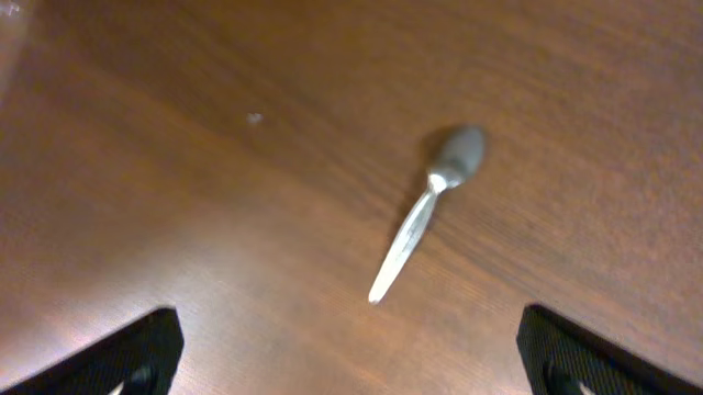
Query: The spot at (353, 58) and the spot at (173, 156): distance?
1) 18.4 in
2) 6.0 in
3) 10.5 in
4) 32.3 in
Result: 2
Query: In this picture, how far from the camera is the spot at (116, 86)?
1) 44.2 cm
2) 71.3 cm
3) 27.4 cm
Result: 3
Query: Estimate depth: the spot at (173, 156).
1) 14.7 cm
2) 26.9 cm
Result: 2
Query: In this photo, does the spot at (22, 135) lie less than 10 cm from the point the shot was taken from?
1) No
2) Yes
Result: 1
